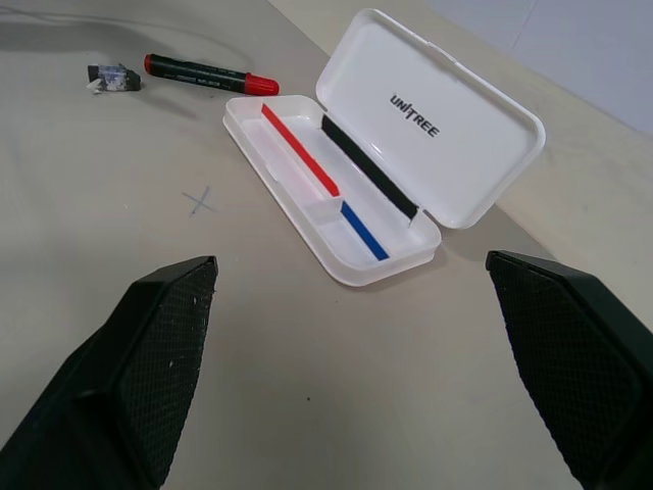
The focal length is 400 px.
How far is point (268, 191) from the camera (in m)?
0.296
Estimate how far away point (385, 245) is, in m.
0.283
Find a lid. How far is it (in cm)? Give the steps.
Location: (443, 133)
Endpoints: (385, 172), (461, 65)
Apparent size = √((461 - 385)² + (172 - 65)²) = 131 px
Real size ≈ 9.4 cm
Distance = focal length × real size / apparent size = 400 × 9.4 / 131 = 28.7 cm
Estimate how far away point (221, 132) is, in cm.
34.4
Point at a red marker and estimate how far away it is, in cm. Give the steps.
Location: (161, 66)
Endpoints: (143, 63), (279, 90)
Apparent size = √((279 - 143)² + (90 - 63)²) = 139 px
Real size ≈ 12.9 cm
Distance = focal length × real size / apparent size = 400 × 12.9 / 139 = 37.1 cm
